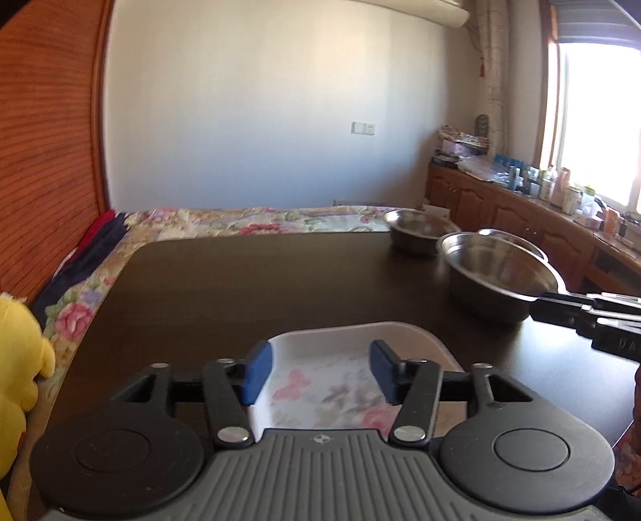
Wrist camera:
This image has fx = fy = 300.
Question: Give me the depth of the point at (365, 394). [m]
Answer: About 0.196 meters from the camera.

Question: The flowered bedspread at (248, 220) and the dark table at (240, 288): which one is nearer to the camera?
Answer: Closer: the dark table

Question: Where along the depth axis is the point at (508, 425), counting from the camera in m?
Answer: Somewhere near 0.055 meters.

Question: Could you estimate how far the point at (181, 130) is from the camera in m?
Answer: I'd estimate 1.661 meters.

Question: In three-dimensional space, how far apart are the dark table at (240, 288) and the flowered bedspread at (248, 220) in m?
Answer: Roughly 0.989 meters in a straight line.

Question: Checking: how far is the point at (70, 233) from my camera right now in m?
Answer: That's 0.718 meters.

